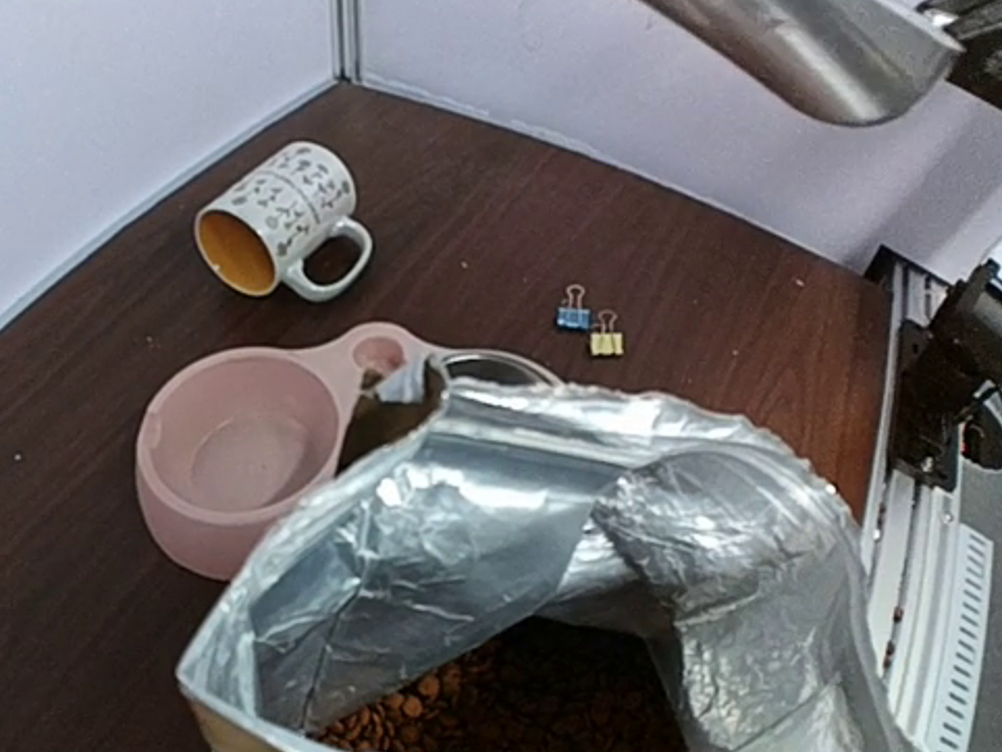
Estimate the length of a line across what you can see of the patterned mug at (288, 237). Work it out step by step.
Real size ≈ 13.4 cm
Endpoints: (228, 283), (354, 187)
Apparent size = √((354 − 228)² + (283 − 187)²) = 158 px
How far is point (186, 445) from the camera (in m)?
0.460
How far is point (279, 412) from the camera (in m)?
0.484
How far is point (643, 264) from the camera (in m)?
0.606
